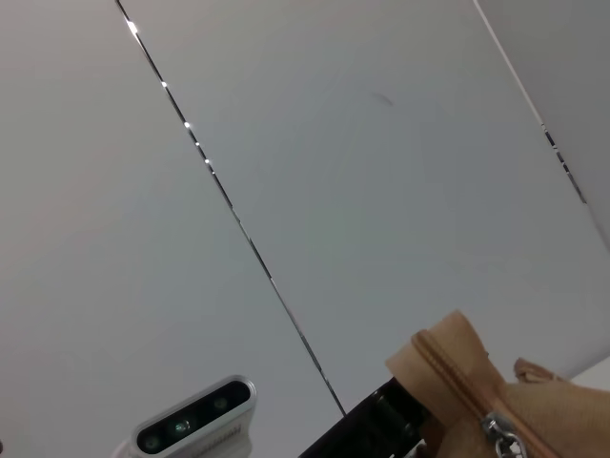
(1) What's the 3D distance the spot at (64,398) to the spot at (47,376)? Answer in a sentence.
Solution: In the real scene, the spot at (64,398) and the spot at (47,376) are separated by 1.3in, point to point.
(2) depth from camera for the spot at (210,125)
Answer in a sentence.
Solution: The spot at (210,125) lies at roughly 28.8in from the camera.
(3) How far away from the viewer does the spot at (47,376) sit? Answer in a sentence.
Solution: The camera depth at the spot at (47,376) is 27.2in.
